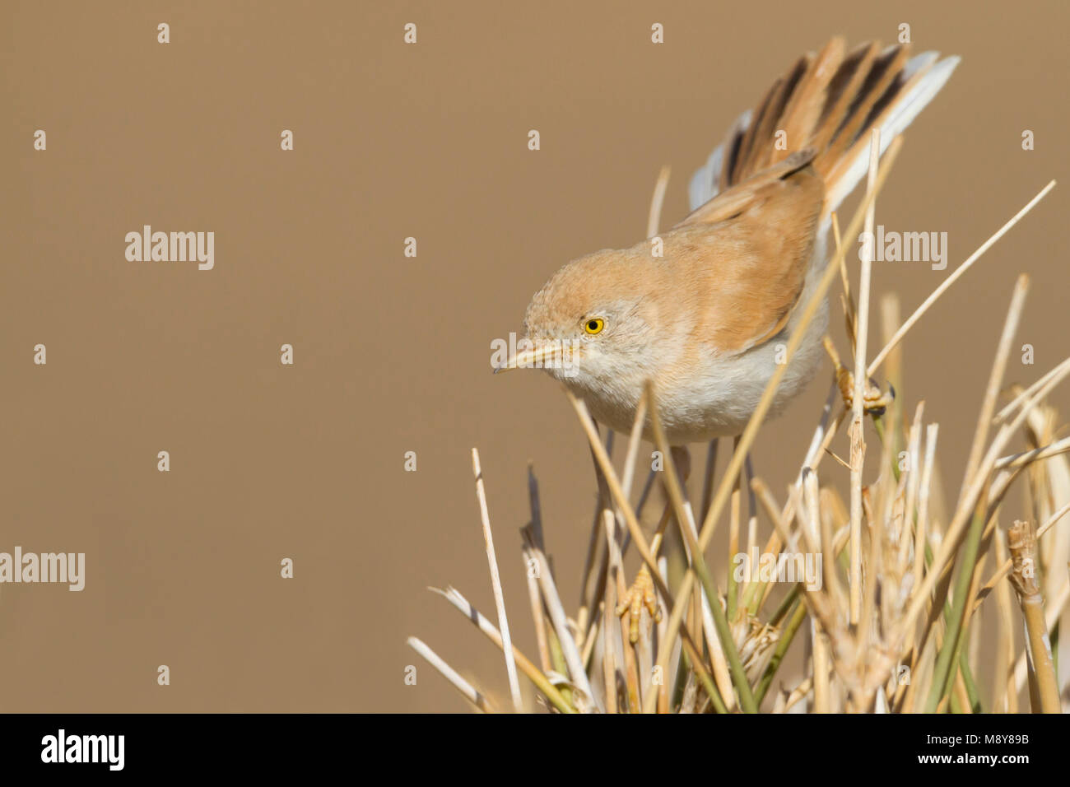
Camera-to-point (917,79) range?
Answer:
12.0 inches
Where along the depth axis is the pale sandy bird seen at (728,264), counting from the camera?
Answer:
10.5 inches
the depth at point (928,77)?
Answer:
12.0 inches
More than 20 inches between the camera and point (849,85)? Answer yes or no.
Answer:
No
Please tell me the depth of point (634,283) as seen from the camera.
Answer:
9.6 inches
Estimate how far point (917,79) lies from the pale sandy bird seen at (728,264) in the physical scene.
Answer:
2.8 inches
